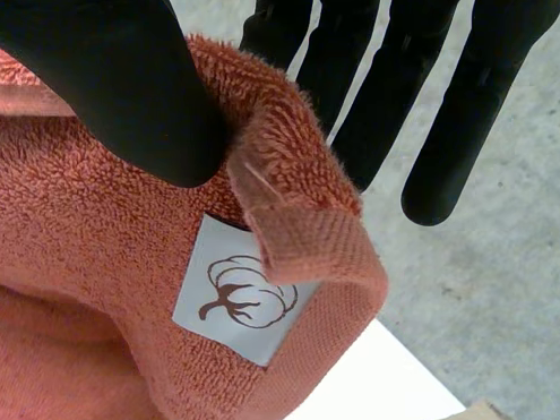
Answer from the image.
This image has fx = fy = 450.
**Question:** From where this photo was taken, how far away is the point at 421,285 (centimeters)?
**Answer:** 64.0 centimeters or so.

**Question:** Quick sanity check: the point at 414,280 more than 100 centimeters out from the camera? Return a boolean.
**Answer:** false

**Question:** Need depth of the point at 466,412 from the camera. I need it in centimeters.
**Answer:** Close to 34.7 centimeters.

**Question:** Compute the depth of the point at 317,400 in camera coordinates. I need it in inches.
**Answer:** 17.1 inches, roughly.

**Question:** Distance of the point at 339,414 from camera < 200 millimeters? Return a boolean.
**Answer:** false

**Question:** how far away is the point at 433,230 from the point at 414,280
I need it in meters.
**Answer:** It's about 0.079 meters.

